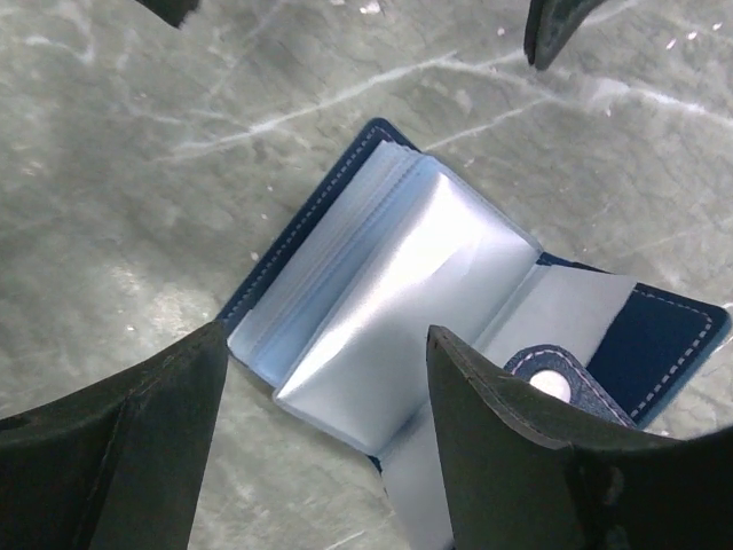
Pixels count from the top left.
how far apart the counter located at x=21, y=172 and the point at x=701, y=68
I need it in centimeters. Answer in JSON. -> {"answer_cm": 26.2}
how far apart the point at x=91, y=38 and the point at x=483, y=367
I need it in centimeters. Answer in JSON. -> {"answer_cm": 17.7}
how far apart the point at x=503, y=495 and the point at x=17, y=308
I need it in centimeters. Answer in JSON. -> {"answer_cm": 18.6}
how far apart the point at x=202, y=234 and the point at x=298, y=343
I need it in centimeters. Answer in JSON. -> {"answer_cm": 5.6}
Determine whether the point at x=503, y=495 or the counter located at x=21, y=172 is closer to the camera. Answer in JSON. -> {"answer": "point at x=503, y=495"}
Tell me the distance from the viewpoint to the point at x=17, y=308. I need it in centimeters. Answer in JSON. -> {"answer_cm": 18.1}
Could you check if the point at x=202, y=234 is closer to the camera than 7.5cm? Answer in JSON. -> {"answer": false}
